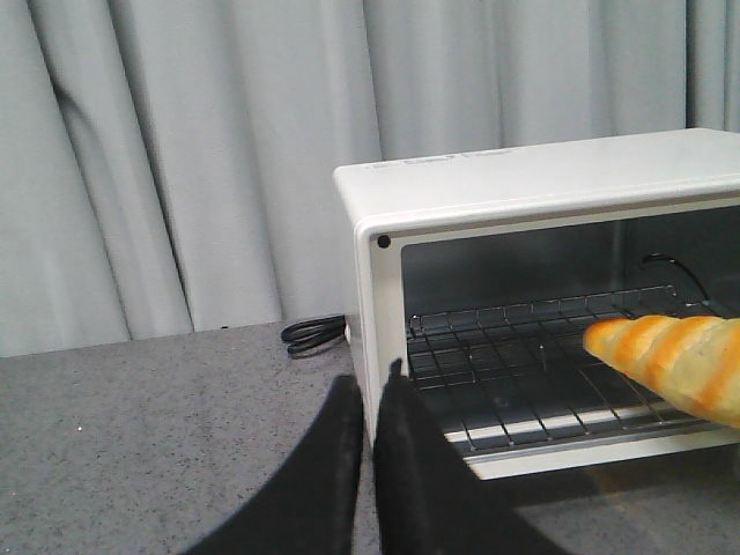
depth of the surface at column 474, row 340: about 0.526 metres
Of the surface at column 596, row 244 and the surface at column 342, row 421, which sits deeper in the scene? the surface at column 596, row 244
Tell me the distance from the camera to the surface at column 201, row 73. about 0.591 metres
